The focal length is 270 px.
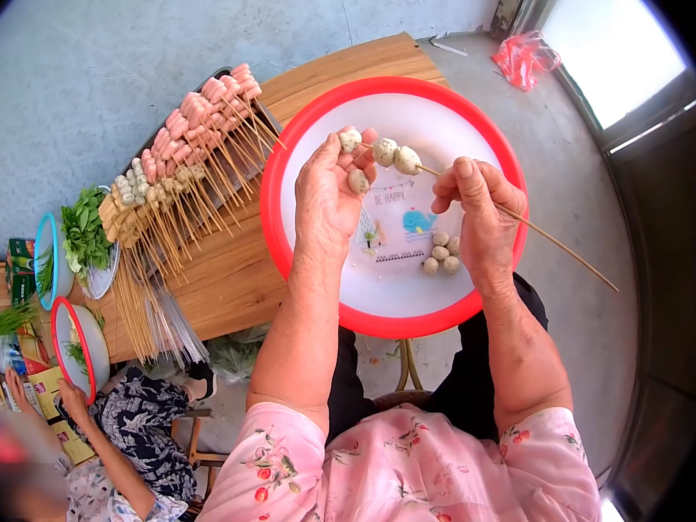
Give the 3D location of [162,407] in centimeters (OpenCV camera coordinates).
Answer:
(-47.4, 38.7, 49.3)

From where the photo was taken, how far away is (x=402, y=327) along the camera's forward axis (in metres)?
0.33

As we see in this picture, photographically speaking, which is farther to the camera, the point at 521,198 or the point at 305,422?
the point at 305,422

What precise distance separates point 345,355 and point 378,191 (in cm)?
27.5

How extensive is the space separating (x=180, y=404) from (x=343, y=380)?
0.57m

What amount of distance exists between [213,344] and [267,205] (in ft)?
1.95

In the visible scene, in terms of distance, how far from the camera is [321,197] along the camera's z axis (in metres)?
0.25

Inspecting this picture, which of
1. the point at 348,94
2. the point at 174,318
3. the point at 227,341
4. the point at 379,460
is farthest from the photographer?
the point at 227,341

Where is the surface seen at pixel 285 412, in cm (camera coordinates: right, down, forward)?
(-6.1, 15.5, 23.6)

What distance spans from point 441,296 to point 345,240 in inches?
8.49

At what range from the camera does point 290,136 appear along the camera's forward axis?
1.171ft

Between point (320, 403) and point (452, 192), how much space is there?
0.858 feet

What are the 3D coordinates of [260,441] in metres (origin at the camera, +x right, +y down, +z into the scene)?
(-0.078, 0.170, 0.199)

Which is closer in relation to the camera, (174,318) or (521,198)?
(521,198)

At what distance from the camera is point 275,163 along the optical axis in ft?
1.18

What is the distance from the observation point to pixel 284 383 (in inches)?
9.95

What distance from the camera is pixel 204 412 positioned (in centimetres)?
82.0

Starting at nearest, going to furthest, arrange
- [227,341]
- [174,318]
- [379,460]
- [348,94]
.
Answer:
1. [379,460]
2. [348,94]
3. [174,318]
4. [227,341]

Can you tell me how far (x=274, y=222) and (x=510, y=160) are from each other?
0.35 meters

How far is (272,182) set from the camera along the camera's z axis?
1.178 ft

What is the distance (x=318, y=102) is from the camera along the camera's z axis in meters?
0.35

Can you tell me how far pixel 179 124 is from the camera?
0.38 m
